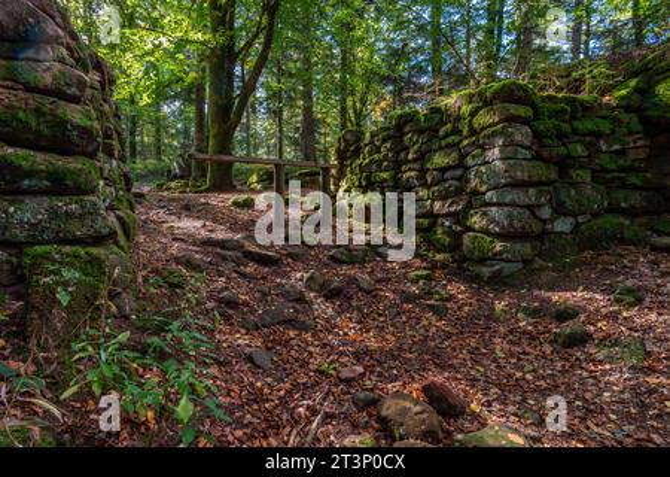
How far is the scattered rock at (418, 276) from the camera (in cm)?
518.0
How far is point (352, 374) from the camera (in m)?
3.00
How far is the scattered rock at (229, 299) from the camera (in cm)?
360.5
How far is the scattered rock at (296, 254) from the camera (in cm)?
541.0
